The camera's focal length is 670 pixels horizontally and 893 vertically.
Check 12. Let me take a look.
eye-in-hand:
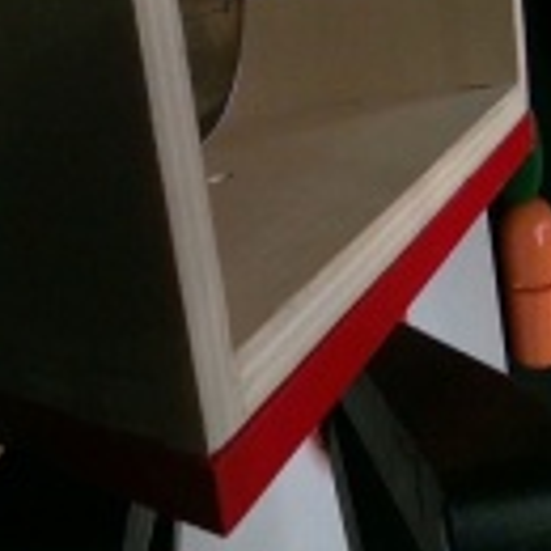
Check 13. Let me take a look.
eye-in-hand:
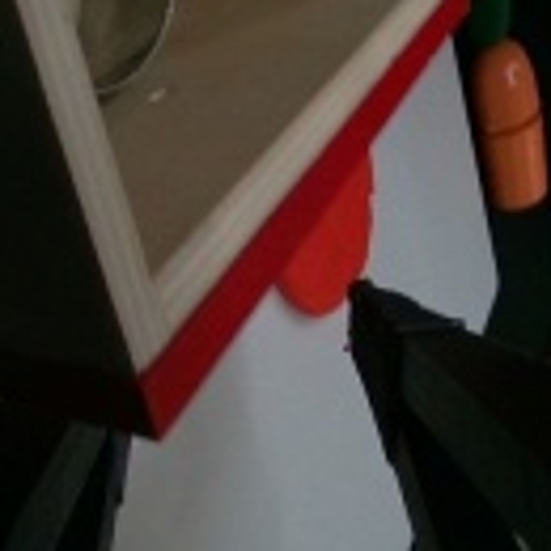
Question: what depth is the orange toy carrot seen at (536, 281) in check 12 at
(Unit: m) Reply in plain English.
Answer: Roughly 0.335 m from the viewpoint.

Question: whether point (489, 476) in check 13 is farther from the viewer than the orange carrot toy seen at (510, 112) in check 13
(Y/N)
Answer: N.

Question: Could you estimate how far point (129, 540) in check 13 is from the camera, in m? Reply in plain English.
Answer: It's about 0.158 m away.

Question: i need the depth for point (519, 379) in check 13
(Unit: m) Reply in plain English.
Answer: Around 0.099 m.

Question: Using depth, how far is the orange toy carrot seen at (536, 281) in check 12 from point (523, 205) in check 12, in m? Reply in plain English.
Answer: 0.030 m or so.

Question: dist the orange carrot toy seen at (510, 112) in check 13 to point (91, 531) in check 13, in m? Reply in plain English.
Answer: I get 0.267 m.

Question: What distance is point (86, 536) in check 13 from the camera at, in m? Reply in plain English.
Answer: Maybe 0.113 m.

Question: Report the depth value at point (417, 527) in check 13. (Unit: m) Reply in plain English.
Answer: Estimated at 0.121 m.

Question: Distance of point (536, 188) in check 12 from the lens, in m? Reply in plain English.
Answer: 0.331 m or so.

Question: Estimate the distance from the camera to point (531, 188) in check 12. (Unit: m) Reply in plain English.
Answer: Close to 0.329 m.

